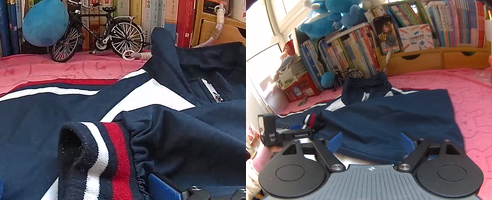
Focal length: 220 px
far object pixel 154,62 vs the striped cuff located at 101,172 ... pixel 154,62
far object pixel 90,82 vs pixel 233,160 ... pixel 90,82
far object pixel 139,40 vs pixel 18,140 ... pixel 139,40
